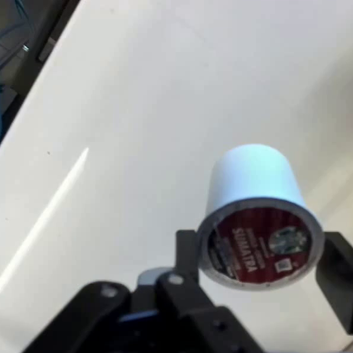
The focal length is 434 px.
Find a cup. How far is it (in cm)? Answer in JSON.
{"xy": [261, 218], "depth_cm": 15.6}
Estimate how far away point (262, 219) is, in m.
0.156
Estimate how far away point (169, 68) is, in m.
0.273
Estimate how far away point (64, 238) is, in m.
0.335
